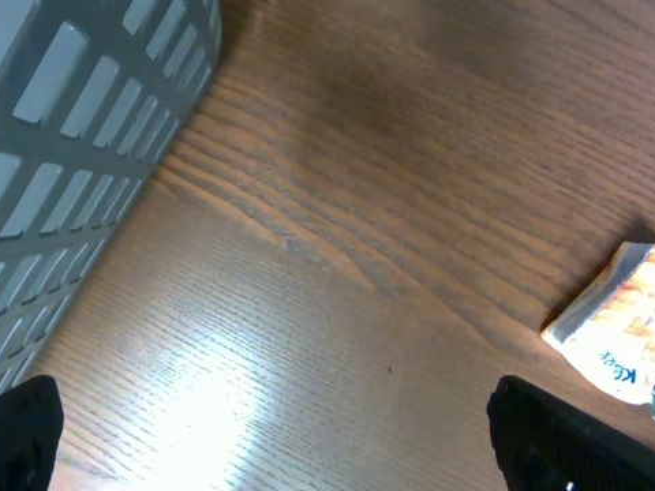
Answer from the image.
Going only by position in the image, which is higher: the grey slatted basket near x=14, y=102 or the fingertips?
The grey slatted basket near x=14, y=102.
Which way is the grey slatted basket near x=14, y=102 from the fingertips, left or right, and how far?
0.067 meters to the left.
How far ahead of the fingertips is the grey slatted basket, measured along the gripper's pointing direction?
0.049 meters.
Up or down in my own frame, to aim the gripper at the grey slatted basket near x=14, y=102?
Up.
